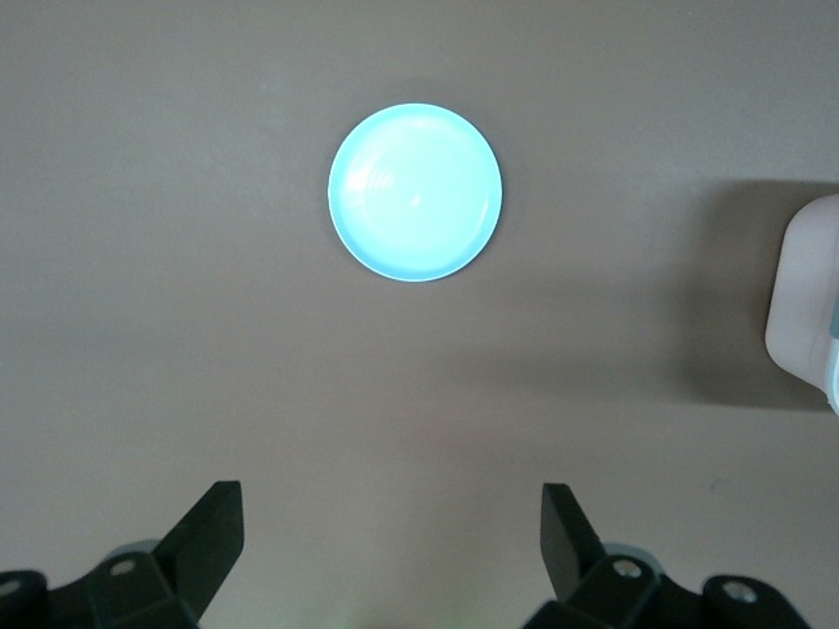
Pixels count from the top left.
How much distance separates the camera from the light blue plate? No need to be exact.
0.55 m
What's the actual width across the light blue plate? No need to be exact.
0.19 m
